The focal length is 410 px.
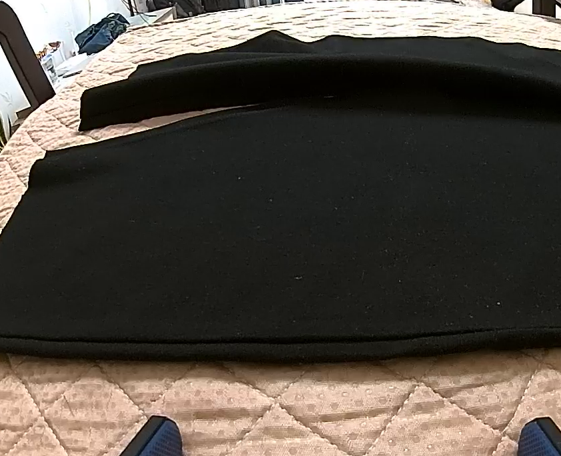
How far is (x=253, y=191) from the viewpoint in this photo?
0.19 metres

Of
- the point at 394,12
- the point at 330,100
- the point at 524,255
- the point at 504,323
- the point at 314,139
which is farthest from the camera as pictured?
the point at 394,12

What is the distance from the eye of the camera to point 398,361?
0.12 meters

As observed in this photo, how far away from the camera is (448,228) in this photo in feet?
0.51

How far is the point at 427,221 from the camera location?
0.522 feet

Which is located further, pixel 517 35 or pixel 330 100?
pixel 517 35

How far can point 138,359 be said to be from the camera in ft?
0.43

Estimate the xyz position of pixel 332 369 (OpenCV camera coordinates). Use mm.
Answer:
(15, 43, 119)

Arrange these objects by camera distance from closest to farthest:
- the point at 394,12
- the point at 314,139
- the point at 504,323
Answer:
1. the point at 504,323
2. the point at 314,139
3. the point at 394,12

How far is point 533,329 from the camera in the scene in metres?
0.11

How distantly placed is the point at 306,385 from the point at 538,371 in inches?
2.97

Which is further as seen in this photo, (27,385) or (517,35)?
(517,35)

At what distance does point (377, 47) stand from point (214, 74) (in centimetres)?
15.0

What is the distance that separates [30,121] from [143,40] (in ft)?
0.78

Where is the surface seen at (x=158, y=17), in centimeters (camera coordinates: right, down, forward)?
(-86.6, -145.0, 244.8)

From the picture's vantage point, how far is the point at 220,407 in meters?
0.12

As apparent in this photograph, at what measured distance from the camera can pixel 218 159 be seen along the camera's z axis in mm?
213

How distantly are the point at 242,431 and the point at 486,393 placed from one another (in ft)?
0.24

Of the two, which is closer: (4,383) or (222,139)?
(4,383)

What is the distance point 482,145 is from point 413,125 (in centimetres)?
4.0

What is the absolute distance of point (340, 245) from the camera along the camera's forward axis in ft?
0.51

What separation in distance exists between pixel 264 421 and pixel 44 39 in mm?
2288

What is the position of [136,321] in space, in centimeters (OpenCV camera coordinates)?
(-5.3, 3.2, 14.0)
